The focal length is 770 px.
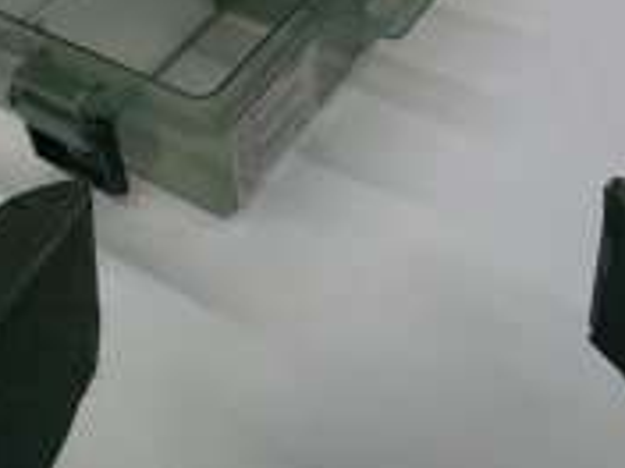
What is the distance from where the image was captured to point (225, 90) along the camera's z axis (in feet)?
0.489

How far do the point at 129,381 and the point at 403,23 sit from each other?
97 mm

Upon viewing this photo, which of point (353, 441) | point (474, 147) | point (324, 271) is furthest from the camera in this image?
point (474, 147)

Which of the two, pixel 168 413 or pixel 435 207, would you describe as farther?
pixel 435 207

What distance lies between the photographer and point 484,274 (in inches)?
6.80

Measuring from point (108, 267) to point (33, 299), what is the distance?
0.101m

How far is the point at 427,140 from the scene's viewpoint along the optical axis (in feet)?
0.643

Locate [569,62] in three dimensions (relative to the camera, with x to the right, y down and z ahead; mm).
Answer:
(70, -47, 211)

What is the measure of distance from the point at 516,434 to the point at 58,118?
0.114m

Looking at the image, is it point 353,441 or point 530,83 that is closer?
point 353,441

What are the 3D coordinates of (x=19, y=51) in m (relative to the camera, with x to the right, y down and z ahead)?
(-0.066, -0.041, 0.167)

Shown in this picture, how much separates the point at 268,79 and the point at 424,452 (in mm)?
81

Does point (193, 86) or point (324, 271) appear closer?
point (324, 271)

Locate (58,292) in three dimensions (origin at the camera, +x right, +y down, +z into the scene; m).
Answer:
(-0.028, 0.006, 0.083)

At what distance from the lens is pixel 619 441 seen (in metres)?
0.151

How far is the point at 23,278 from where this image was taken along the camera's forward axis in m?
0.074

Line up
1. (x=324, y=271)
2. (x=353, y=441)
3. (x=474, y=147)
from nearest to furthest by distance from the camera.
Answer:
1. (x=353, y=441)
2. (x=324, y=271)
3. (x=474, y=147)

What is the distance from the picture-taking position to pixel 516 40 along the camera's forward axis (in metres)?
0.217

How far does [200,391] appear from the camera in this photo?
0.158 meters

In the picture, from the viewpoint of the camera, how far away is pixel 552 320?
0.545 ft

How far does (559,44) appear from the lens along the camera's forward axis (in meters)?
0.216

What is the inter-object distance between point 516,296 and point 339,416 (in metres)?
0.047

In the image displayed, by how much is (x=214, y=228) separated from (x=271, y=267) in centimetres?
1.7
